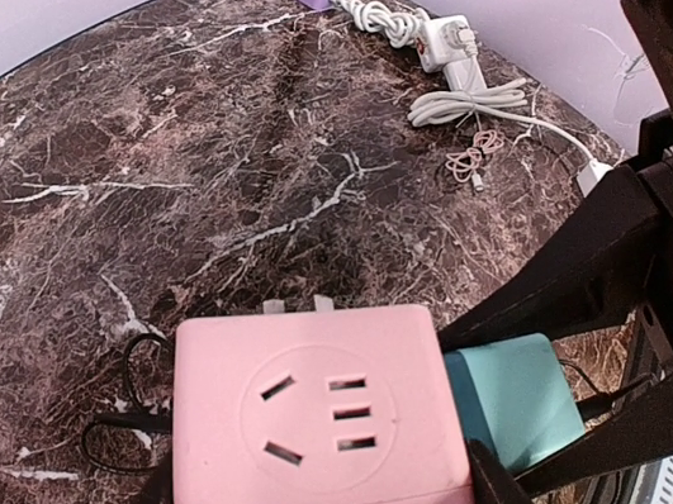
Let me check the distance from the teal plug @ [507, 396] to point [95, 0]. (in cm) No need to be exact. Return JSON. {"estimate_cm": 59}
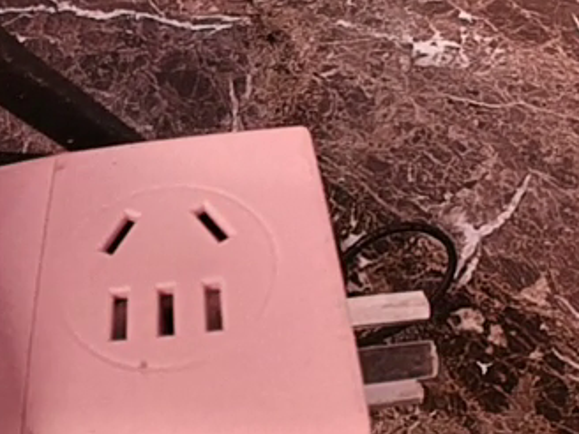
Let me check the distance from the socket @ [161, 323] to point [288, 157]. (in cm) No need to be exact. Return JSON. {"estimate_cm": 3}
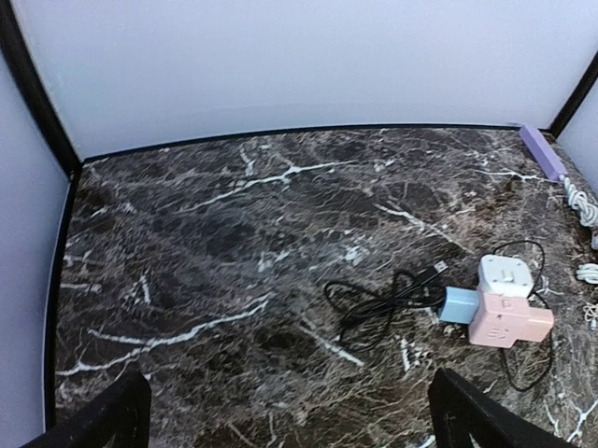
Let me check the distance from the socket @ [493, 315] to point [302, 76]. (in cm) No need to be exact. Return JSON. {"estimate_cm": 43}
